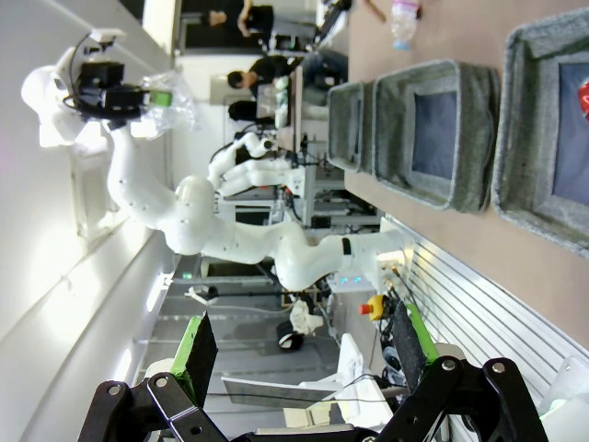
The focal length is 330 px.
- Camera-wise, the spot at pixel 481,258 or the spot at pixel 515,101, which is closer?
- the spot at pixel 515,101
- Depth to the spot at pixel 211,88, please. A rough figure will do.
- 5.6 m
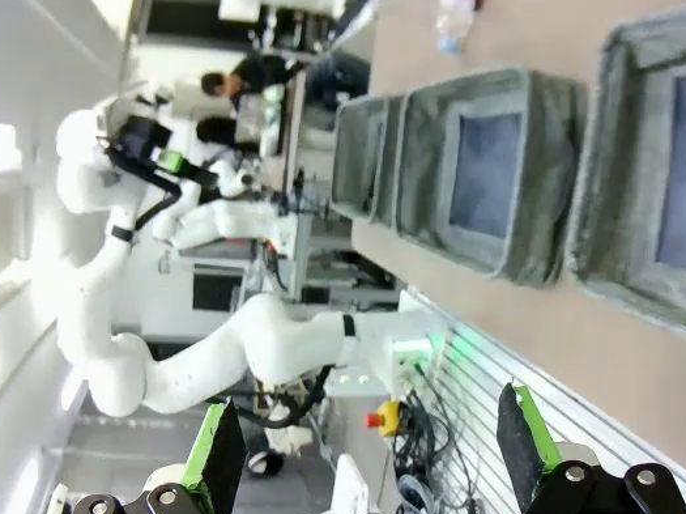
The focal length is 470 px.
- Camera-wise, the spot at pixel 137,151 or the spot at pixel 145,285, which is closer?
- the spot at pixel 137,151
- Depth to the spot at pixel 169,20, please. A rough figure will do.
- 5.5 m
